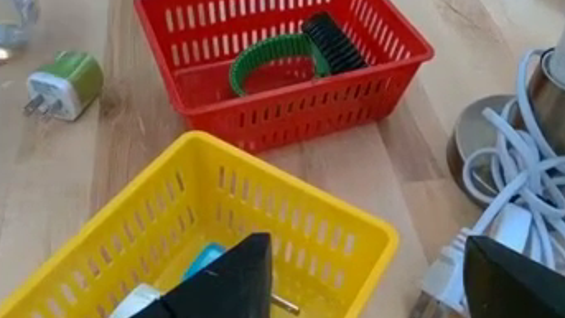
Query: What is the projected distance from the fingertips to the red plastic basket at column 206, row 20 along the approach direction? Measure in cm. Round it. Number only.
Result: 27
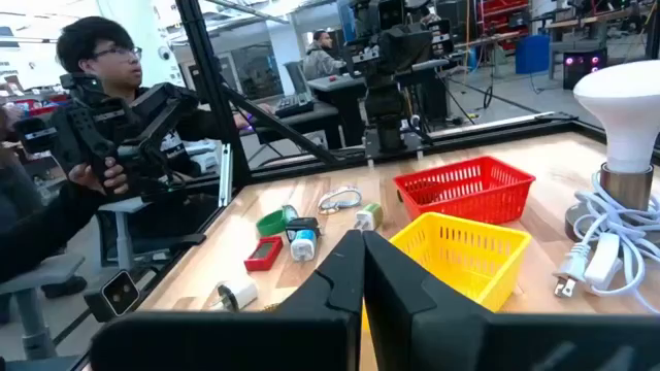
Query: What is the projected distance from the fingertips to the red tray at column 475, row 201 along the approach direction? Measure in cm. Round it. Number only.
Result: 28
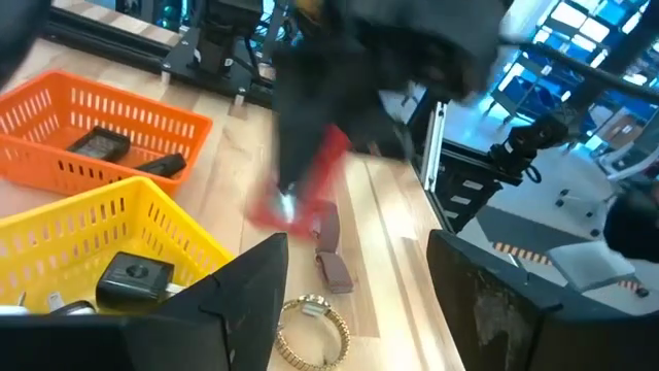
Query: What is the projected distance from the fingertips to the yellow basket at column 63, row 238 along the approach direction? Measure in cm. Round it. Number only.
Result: 10
